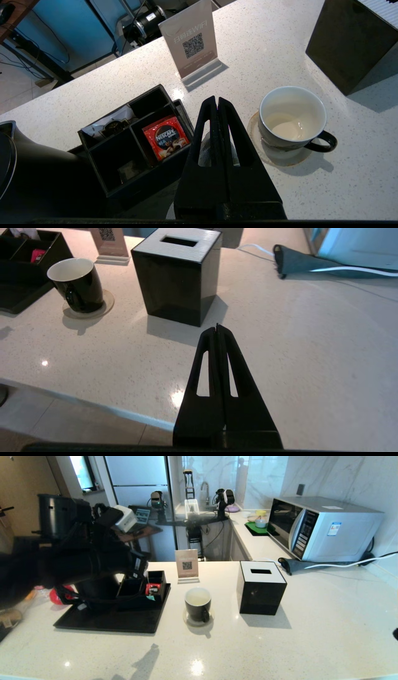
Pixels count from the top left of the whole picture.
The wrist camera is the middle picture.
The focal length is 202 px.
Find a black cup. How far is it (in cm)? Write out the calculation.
Position in the image: (76, 284)
Edges: (63, 298), (97, 274)
Span in the image = √((97 - 63)² + (298 - 274)²) = 42 px
Physical span ≈ 8.4 cm
Depth = focal length · physical span / span in the image = 202 · 8.4 / 42 = 40.4 cm
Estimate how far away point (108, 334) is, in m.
0.429
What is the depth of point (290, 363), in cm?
39.2
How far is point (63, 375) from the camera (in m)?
0.365
